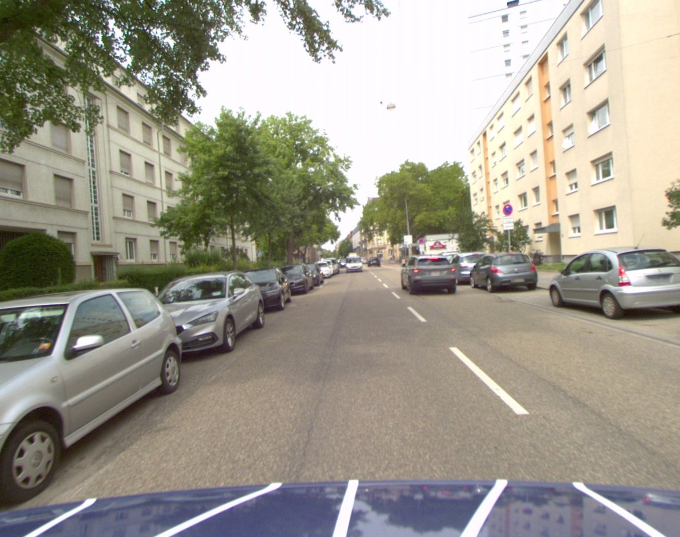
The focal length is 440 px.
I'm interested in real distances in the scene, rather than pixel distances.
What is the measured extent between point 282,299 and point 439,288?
549 centimetres

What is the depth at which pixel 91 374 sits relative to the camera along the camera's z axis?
3.99 meters

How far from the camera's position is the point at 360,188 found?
4855cm

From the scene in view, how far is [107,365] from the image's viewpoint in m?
4.26

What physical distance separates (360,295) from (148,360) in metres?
14.1

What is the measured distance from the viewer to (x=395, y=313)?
12398 mm

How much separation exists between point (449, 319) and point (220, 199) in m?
16.3

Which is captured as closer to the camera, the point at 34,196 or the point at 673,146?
the point at 673,146

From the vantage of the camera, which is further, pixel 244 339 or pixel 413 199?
pixel 413 199

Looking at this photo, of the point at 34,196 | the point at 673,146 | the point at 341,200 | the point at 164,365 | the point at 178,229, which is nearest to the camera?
the point at 164,365

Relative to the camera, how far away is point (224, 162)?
22967mm

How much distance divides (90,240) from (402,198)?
5863cm

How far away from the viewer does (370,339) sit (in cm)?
873

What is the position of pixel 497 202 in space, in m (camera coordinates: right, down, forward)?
(16.50, -6.91, 45.14)

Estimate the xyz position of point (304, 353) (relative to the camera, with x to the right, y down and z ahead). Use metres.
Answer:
(-0.62, 1.50, 7.78)

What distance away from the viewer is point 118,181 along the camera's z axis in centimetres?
2952

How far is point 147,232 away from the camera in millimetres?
33305

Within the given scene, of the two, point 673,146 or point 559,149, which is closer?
point 673,146

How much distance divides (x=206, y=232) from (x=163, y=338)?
2133 centimetres

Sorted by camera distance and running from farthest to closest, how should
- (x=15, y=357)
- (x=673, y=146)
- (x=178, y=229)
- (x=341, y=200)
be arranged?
(x=341, y=200) → (x=178, y=229) → (x=673, y=146) → (x=15, y=357)

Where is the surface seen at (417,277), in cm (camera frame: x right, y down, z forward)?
(282, 32, 1568)

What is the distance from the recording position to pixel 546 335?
847 centimetres

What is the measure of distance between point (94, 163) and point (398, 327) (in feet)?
81.4
